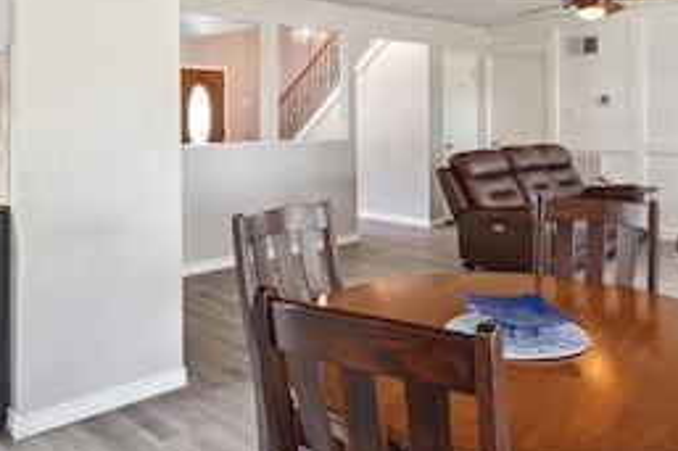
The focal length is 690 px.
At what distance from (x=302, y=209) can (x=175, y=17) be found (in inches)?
59.4

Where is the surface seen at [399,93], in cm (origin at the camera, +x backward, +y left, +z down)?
(-869, -77, -174)

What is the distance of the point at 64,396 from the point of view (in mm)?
3171

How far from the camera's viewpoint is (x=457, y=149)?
8784mm

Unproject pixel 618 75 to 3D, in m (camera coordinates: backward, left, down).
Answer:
(-7.57, -3.14, -1.73)

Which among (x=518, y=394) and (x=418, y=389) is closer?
(x=418, y=389)

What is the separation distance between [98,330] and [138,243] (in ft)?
1.34

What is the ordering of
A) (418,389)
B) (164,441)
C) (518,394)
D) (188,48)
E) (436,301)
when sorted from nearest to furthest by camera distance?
(418,389) < (518,394) < (436,301) < (164,441) < (188,48)

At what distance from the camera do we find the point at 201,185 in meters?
6.23

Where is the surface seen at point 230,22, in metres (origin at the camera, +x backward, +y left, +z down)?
(-6.32, 1.03, -1.95)

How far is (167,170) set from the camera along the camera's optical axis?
336cm

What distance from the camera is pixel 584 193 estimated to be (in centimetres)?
628

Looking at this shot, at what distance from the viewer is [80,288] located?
10.3 feet

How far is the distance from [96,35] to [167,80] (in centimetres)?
40

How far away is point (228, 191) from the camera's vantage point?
21.1 ft

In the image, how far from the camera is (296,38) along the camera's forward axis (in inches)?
365

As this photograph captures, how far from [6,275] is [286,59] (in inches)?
255

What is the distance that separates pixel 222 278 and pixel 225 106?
393cm

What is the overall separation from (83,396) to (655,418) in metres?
2.58

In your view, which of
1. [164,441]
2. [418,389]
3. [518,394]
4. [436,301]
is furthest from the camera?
[164,441]

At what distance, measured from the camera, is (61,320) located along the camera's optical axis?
3119 mm

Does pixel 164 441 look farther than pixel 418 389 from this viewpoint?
Yes

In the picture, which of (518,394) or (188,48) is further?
(188,48)
